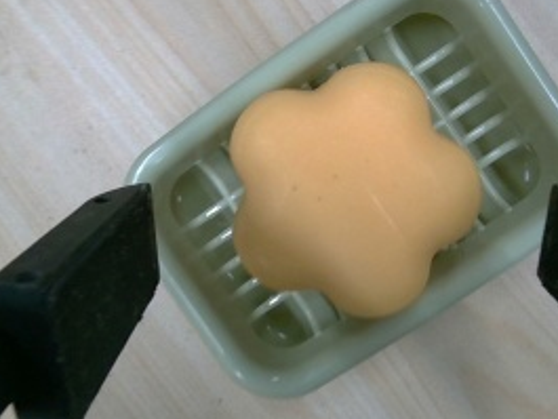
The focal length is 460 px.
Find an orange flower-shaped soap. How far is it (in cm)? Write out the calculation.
Position in the image: (361, 201)
Endpoints: (234, 235), (468, 157)
Size in the image = sqrt((468 - 234)^2 + (235 - 157)^2) = 247 px
Actual size ≈ 6.2 cm
Distance from the camera = focal length * actual size / size in the image = 460 * 6.2 / 247 = 11.5 cm
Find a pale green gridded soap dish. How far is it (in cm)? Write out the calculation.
Position in the image: (428, 24)
Endpoints: (179, 302), (539, 62)
Size in the image = sqrt((539 - 179)^2 + (302 - 62)^2) = 433 px
Actual size ≈ 12.0 cm
Distance from the camera = focal length * actual size / size in the image = 460 * 12.0 / 433 = 12.7 cm
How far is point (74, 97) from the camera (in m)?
0.162
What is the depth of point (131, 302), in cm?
8.4
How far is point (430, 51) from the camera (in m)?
0.141
